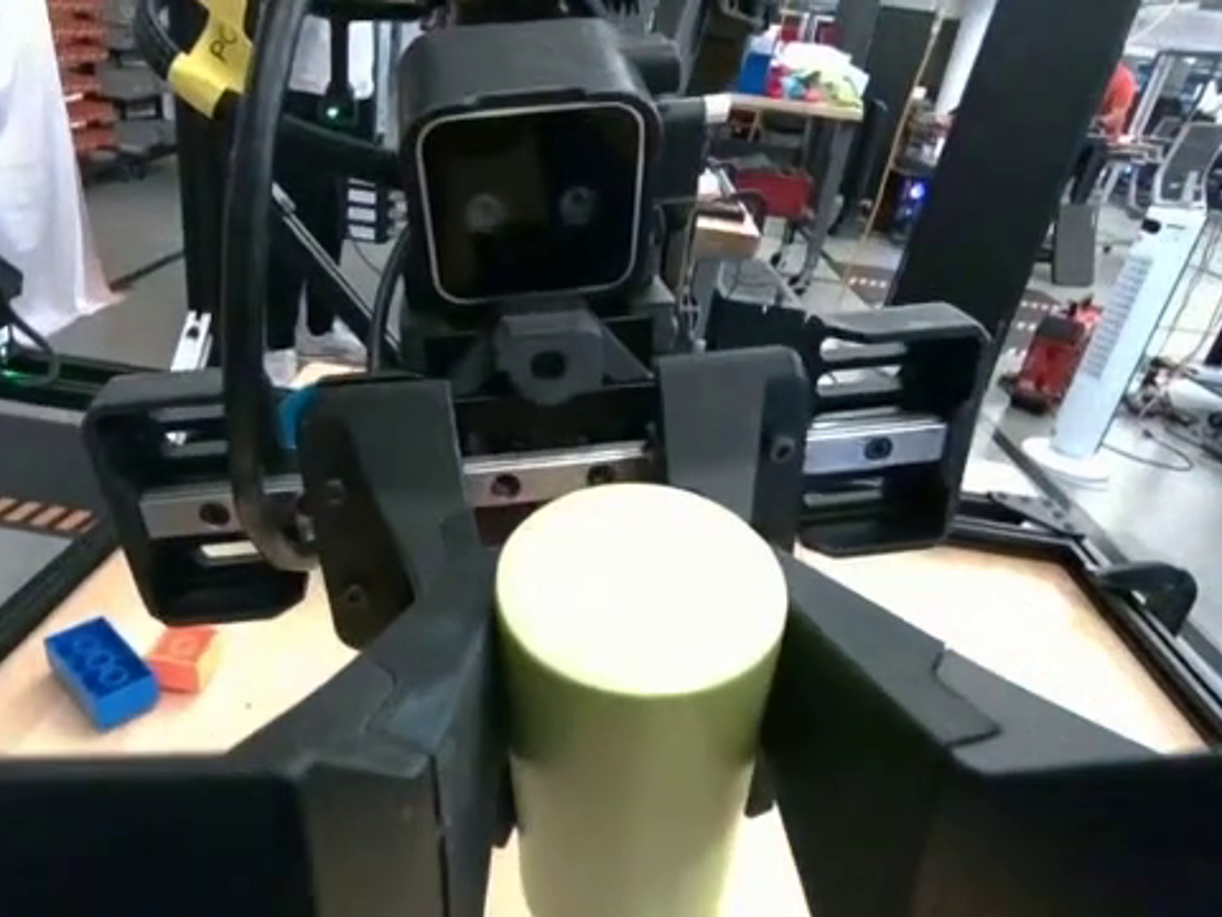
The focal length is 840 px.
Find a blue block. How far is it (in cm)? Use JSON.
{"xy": [98, 666], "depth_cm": 43.5}
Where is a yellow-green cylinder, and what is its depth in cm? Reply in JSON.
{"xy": [642, 582], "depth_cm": 8.3}
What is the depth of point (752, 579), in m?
0.083
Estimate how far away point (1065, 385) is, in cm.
356.8
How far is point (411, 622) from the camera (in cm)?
8.2
